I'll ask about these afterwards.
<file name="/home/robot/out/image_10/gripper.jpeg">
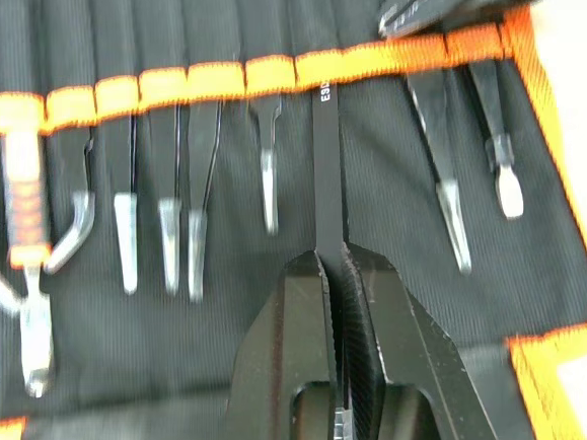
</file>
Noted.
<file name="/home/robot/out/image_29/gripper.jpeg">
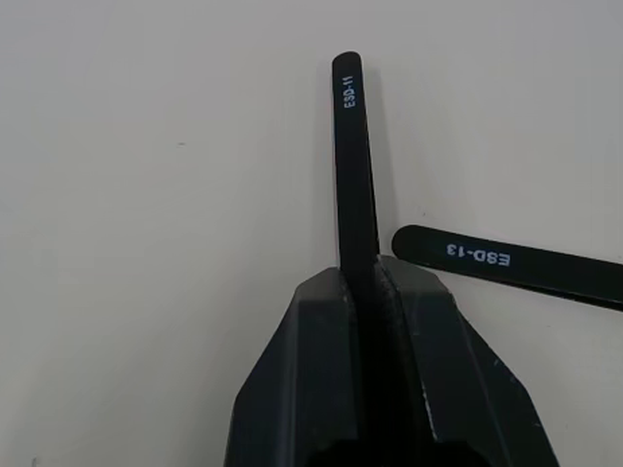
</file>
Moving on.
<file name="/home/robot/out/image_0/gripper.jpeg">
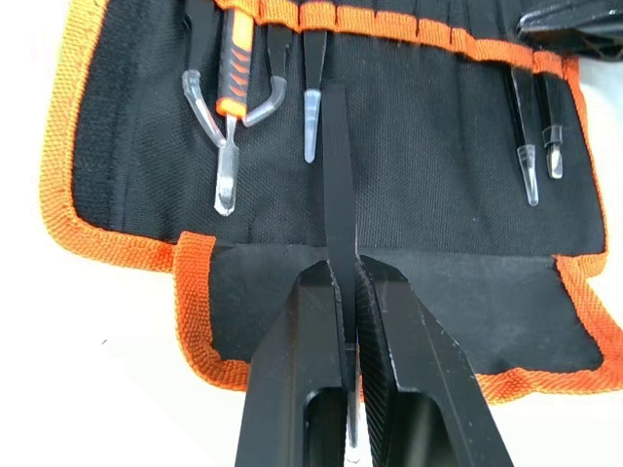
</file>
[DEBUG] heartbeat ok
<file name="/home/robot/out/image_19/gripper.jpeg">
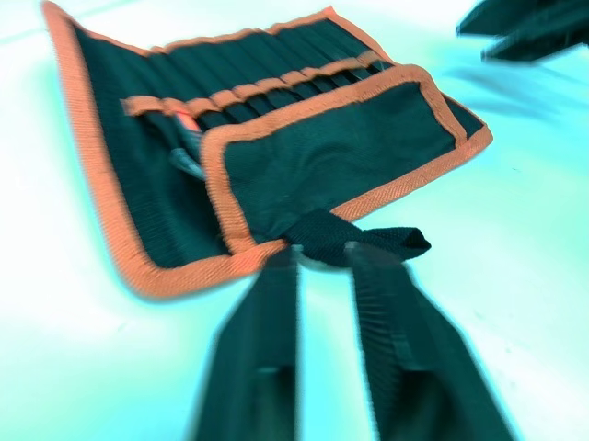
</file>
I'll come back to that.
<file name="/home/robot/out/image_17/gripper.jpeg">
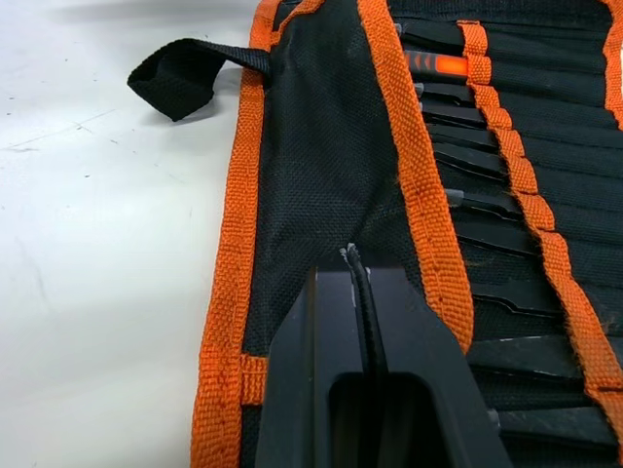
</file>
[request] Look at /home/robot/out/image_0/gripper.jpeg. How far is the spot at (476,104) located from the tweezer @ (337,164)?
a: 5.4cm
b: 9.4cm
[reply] b
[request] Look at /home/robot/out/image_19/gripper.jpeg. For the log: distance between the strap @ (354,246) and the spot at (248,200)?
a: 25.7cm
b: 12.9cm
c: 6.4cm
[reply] c
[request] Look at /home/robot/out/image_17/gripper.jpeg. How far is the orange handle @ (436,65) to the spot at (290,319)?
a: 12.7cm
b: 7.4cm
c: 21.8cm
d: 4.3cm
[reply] a
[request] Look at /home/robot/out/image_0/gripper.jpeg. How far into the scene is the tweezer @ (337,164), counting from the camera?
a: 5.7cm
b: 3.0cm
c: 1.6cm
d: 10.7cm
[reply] d
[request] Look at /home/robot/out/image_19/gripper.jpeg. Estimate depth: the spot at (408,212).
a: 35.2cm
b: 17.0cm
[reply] b
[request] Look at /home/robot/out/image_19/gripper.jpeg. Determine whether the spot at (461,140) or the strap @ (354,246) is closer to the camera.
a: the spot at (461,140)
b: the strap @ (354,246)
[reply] b
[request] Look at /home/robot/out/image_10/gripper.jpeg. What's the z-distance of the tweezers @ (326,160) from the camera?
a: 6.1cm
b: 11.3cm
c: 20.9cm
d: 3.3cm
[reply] b
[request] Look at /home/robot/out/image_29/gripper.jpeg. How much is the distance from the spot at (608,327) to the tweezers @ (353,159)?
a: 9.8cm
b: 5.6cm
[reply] b
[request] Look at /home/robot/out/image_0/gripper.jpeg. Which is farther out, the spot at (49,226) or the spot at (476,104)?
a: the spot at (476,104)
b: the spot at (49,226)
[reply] a
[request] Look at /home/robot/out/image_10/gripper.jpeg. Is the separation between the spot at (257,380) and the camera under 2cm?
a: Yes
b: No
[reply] b
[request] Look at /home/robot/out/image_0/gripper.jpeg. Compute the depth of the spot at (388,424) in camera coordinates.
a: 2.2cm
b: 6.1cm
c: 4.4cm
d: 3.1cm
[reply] b
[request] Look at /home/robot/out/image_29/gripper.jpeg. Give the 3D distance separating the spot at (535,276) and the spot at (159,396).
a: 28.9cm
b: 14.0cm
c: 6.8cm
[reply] c
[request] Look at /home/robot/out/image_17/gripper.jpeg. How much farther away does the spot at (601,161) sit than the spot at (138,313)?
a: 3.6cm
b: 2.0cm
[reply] a
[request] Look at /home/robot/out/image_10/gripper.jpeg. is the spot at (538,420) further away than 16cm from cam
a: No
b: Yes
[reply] a
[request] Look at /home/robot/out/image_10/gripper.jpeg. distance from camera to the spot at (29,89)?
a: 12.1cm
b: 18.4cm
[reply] a
